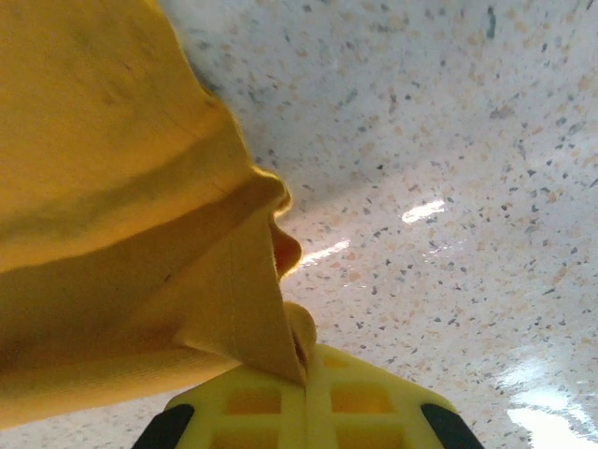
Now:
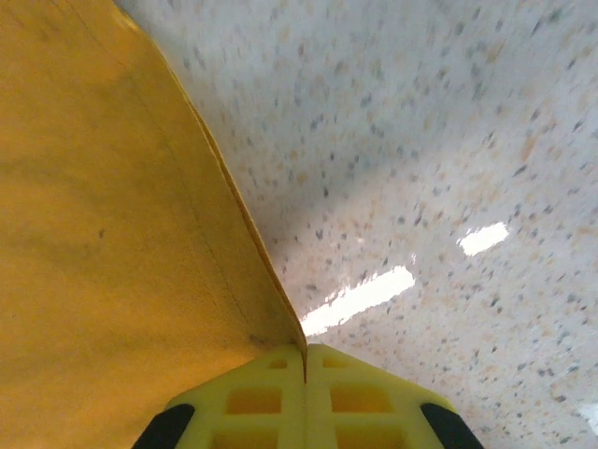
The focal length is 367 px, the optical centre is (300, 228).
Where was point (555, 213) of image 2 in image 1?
[567, 326]
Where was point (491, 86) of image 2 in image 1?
[544, 223]
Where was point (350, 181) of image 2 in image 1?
[400, 285]
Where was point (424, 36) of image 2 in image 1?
[498, 174]
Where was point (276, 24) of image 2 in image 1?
[361, 140]
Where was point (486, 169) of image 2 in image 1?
[521, 288]
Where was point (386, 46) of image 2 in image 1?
[462, 176]
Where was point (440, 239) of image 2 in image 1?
[467, 338]
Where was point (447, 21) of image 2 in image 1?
[522, 164]
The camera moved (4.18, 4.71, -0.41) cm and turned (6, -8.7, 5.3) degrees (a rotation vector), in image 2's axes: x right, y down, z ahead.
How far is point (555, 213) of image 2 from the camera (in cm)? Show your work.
Same point in image 1: (567, 326)
Lens distortion: small
With the camera's turn undone = (567, 326) rotated by (-6, 8.7, -5.3) degrees = (687, 353)
Parallax in y = 353 - 213 = 140 px
Pixels from centre = 353 - 228 = 125 px
Depth = (focal length · move down - pixels from centre · move ahead) / parallax = (367 · 4.71 - 125 · (-0.41)) / 140 = (1728.57 - (-51.25)) / 140 = 1779.82 / 140 = 12.7 cm
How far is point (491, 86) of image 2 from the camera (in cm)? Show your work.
Same point in image 1: (544, 223)
Lens distortion: small
With the camera's turn undone = (544, 223) rotated by (-6, 8.7, -5.3) degrees = (634, 235)
Parallax in y = 235 - 86 = 149 px
Pixels from centre = 235 - 228 = 7 px
Depth = (focal length · move down - pixels from centre · move ahead) / parallax = (367 · 4.71 - 7 · (-0.41)) / 149 = (1728.57 - (-2.87)) / 149 = 1731.44 / 149 = 11.6 cm
